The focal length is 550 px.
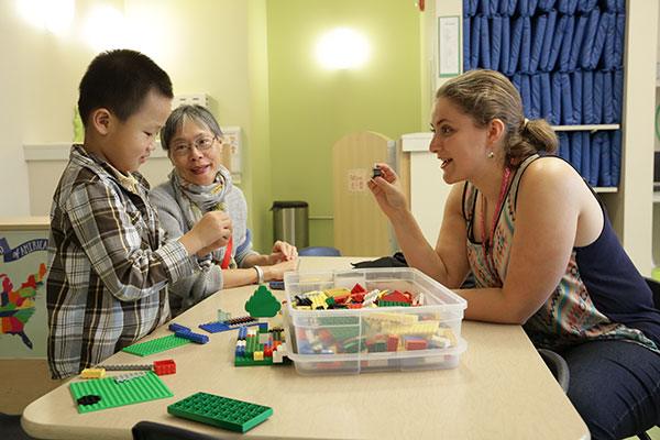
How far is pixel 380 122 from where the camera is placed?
5559 mm

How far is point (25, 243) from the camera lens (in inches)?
93.8

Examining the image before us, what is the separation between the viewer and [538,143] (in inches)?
61.3

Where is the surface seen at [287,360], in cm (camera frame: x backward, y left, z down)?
(-107, 8, 27)

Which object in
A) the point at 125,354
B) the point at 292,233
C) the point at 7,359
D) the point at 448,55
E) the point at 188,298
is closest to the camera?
the point at 125,354

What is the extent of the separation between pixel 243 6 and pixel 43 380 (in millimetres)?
3095

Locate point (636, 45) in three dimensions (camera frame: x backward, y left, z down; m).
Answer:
(-3.58, -1.98, -1.13)

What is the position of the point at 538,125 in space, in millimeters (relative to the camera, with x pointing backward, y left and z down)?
(-1562, -589, -266)

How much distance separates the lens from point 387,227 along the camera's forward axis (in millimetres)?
4141

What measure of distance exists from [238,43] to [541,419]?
13.3 ft

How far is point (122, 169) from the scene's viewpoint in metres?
1.37

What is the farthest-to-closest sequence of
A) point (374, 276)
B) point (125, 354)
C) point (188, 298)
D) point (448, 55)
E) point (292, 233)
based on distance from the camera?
point (292, 233)
point (448, 55)
point (188, 298)
point (374, 276)
point (125, 354)

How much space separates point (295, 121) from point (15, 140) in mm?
2754

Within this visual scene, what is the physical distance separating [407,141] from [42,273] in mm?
2054

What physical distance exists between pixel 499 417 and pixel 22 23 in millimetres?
3780

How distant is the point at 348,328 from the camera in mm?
1015

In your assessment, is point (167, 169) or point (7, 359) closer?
point (7, 359)

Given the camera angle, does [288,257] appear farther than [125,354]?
Yes

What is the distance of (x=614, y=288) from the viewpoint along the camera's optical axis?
4.79 feet

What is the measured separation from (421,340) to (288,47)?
499cm

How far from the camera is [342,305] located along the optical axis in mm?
1169

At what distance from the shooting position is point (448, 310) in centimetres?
106

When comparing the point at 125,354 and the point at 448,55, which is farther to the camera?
the point at 448,55
